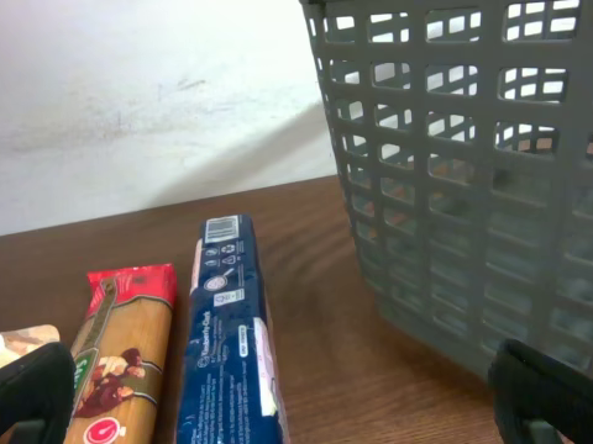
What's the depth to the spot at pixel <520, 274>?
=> Roughly 20.3 centimetres from the viewpoint.
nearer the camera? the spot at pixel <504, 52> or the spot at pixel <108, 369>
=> The spot at pixel <504, 52> is closer.
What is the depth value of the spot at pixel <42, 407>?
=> Estimated at 7.0 centimetres.
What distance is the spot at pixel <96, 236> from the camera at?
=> Estimated at 55.4 centimetres.
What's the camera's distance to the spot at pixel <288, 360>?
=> Maybe 32.1 centimetres.
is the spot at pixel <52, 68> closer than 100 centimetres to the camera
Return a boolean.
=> True
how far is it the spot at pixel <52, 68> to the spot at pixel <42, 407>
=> That's roughly 56.0 centimetres.
